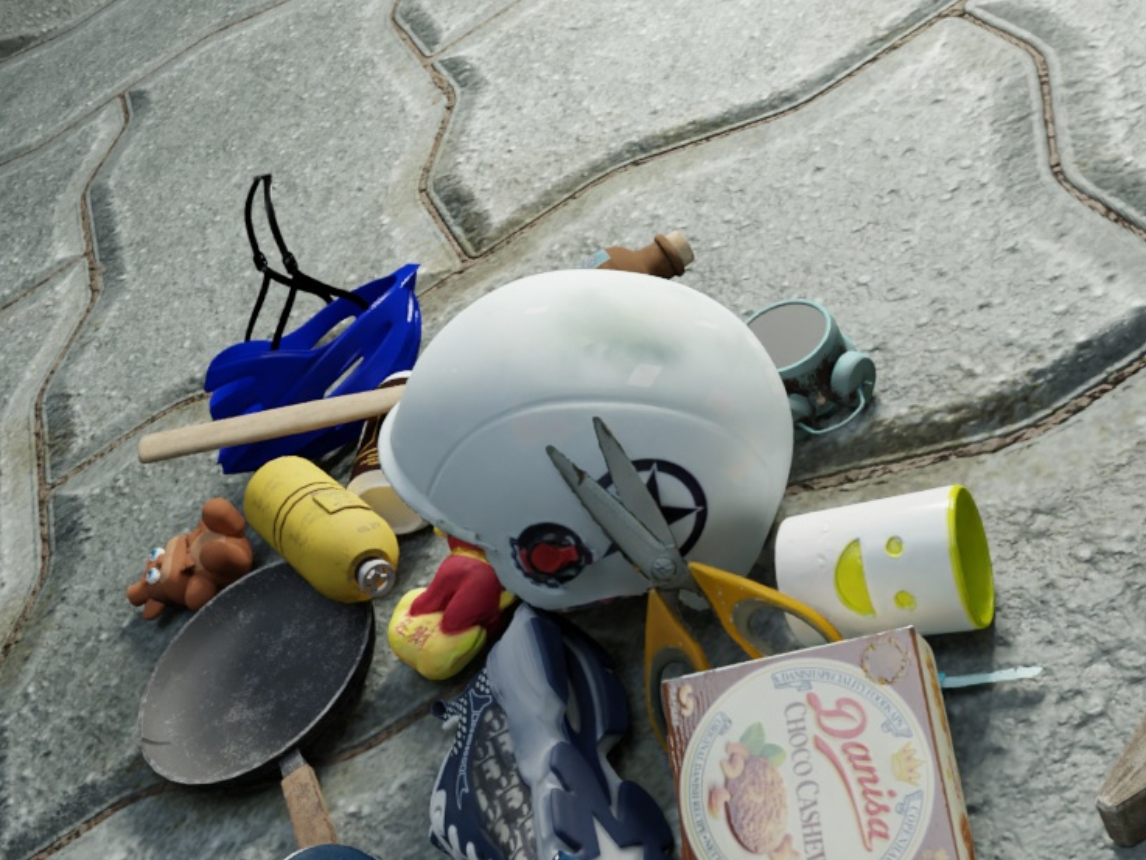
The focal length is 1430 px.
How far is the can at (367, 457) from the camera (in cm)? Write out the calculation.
Opposite edges: (388, 377), (407, 536)
Physical span across the line of sight ≈ 12.8 cm
Span in the image = √((407 − 388)² + (536 − 377)²) = 160 px
Depth = focal length × physical span / span in the image = 1430 × 12.8 / 160 = 114.4 cm
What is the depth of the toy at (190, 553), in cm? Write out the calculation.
Opposite edges: (141, 616), (243, 518)
Physical span across the line of sight ≈ 11.8 cm
Span in the image = √((243 − 141)² + (616 − 518)²) = 141 px
Depth = focal length × physical span / span in the image = 1430 × 11.8 / 141 = 119.7 cm
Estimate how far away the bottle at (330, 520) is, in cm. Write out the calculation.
Opposite edges: (259, 468), (389, 591)
Physical span across the line of sight ≈ 13.2 cm
Span in the image = √((389 − 259)² + (591 − 468)²) = 179 px
Depth = focal length × physical span / span in the image = 1430 × 13.2 / 179 = 105.5 cm
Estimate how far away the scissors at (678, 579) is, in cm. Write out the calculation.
Opposite edges: (599, 419), (751, 659)
Physical span across the line of sight ≈ 16.4 cm
Span in the image = √((751 − 599)² + (659 − 419)²) = 284 px
Depth = focal length × physical span / span in the image = 1430 × 16.4 / 284 = 82.6 cm
